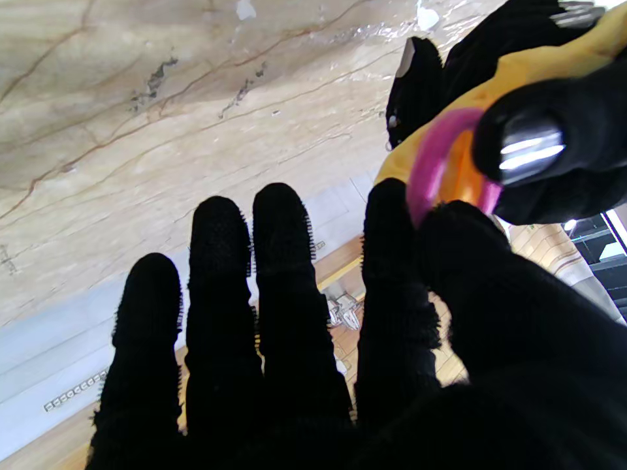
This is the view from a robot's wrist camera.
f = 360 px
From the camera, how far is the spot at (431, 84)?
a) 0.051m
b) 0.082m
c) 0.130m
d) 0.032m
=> c
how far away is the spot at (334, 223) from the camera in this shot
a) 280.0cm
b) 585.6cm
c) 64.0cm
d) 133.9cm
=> c
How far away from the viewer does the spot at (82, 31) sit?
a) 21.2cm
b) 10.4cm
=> b
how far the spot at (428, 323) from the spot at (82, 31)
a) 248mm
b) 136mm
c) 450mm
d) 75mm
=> b
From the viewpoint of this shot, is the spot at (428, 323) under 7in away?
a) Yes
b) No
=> a
